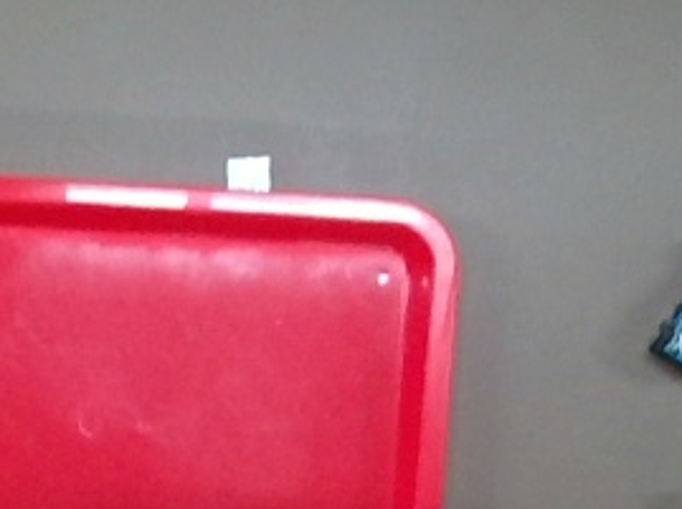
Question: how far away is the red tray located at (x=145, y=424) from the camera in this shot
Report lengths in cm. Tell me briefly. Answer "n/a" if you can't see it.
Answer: About 54.7 cm from the camera.

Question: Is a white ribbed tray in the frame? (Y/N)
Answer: N

